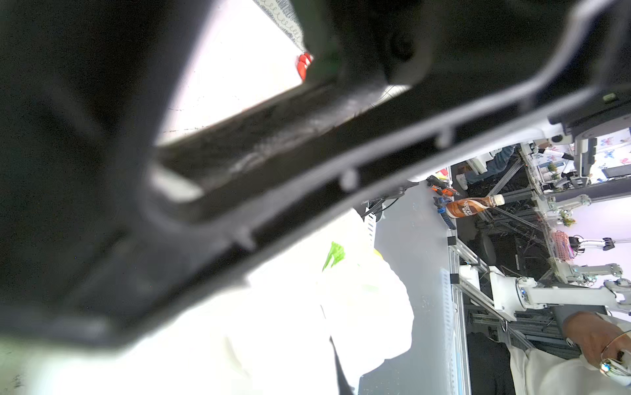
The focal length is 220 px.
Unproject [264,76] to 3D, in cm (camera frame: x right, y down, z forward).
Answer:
(-9.6, -22.5, 46.0)

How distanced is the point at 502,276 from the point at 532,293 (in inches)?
3.69

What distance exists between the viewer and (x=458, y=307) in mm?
701

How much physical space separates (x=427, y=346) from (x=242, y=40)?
0.786 meters

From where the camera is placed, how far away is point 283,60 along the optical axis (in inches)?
20.02

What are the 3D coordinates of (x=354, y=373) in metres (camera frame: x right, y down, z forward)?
(0.013, 0.049, 0.064)

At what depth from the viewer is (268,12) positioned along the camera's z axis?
56.1 centimetres

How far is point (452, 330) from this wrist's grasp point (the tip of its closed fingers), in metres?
0.767

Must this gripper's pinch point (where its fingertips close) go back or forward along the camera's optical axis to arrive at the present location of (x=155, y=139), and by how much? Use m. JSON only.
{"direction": "back", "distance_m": 0.063}

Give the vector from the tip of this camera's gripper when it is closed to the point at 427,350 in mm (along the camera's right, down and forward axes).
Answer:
(290, 319, 456)

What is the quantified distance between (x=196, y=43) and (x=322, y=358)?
77mm

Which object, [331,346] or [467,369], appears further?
[467,369]

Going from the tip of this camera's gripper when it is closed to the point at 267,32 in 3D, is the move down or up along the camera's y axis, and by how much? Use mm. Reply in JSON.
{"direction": "up", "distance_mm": 388}

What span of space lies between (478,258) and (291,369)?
1051mm

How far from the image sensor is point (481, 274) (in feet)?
2.930

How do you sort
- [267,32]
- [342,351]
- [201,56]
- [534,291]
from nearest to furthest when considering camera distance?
[342,351] → [201,56] → [267,32] → [534,291]

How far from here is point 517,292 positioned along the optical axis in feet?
2.708

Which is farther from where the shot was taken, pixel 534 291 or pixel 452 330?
pixel 534 291

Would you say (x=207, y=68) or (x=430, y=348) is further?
(x=430, y=348)

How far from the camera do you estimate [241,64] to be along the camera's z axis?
0.431m

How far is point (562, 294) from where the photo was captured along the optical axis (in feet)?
2.507

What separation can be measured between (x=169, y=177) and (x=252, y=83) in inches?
17.68

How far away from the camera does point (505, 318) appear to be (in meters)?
0.836

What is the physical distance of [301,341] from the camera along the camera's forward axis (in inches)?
2.86

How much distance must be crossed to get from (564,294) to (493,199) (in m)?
0.403

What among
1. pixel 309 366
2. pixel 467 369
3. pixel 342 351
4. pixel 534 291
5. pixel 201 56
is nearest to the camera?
pixel 342 351

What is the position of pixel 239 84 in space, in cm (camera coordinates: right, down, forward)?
(-13.4, -18.8, 41.4)
